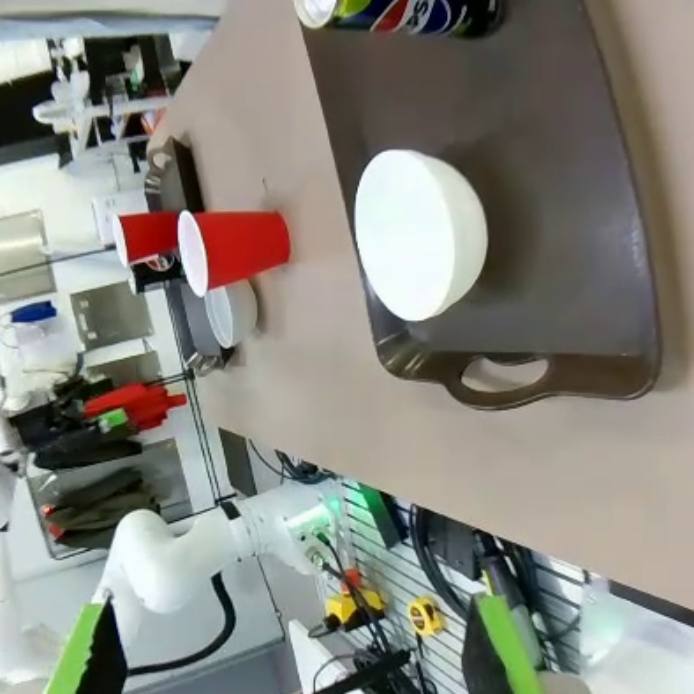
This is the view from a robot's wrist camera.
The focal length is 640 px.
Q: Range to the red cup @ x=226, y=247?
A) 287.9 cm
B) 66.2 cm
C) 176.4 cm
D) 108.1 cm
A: B
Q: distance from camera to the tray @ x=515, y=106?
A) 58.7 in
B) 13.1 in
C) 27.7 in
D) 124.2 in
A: B
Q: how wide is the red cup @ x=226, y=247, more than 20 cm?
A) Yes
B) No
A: B
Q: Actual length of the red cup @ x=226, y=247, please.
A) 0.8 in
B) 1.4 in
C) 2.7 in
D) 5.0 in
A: D
